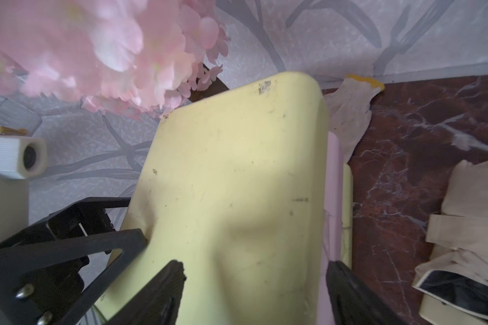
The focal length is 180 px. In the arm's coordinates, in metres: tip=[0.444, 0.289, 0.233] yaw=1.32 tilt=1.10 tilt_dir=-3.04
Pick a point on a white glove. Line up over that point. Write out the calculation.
White glove: at (349, 110)
Spot straight below the gripper: (255, 268)
Error right in the image: about 0.066 m
Error up in the image: about 0.248 m
Image right, in the arm's axes = (cos(yaw), sin(yaw)) = (cos(1.32), sin(1.32)) = (0.248, 0.969)
Image up, in the arm's axes = (-sin(yaw), cos(yaw)) = (-0.969, 0.248)
Move = error right * image right + error up * image up = 0.066 * (0.248, 0.969) + 0.248 * (-0.969, 0.248) = (-0.224, 0.125) m
Target = tip + move = (0.444, 0.289) + (-0.224, 0.125) = (0.220, 0.414) m
Distance to move = sqrt((-0.224)^2 + 0.125^2) = 0.257 m
Lined up before moving (within 0.02 m)? 0.257 >= 0.02, so no
